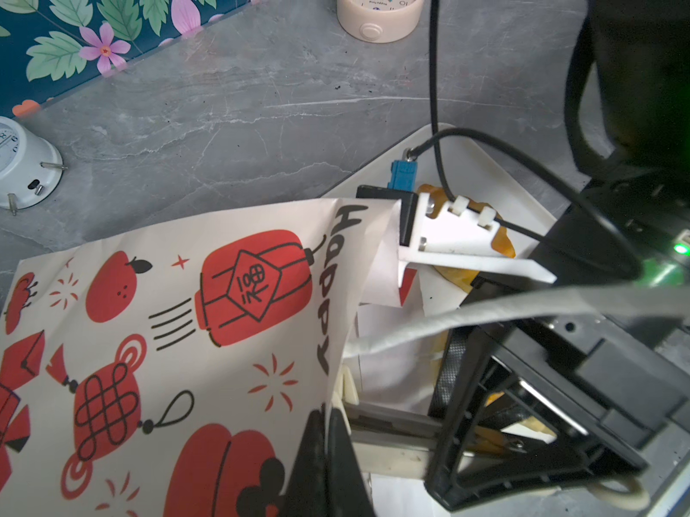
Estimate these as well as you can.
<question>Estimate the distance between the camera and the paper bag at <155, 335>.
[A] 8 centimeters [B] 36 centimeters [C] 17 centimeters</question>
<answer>[C]</answer>
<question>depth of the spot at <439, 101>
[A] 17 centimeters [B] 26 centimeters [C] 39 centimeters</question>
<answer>[C]</answer>
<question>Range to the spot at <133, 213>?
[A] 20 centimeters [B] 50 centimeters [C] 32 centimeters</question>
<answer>[C]</answer>
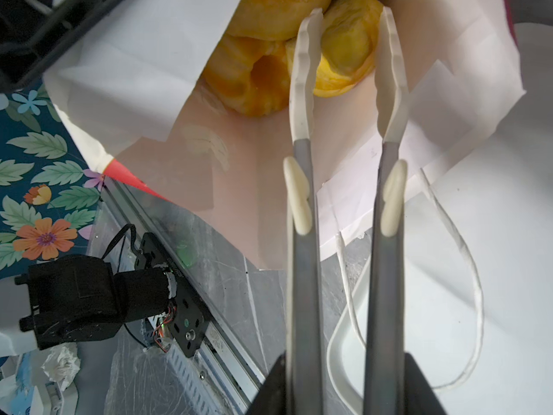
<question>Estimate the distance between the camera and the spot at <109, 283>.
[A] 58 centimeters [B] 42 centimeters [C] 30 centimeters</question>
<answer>[B]</answer>
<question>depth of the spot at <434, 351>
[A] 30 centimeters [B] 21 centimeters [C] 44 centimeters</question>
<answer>[B]</answer>
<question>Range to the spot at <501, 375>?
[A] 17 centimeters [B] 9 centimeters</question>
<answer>[A]</answer>
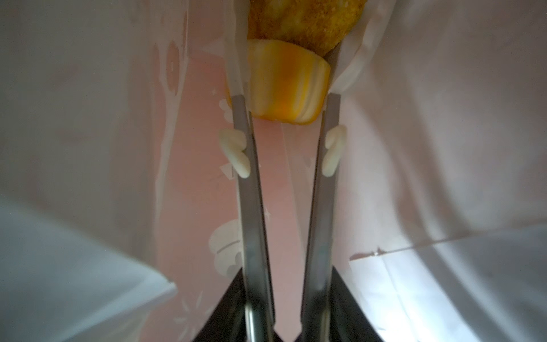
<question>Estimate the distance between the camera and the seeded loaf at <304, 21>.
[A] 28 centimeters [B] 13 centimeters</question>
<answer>[B]</answer>
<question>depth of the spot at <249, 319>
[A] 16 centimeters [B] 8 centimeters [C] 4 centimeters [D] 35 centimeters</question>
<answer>[B]</answer>
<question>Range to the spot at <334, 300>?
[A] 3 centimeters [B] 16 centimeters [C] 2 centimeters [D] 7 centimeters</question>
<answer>[D]</answer>
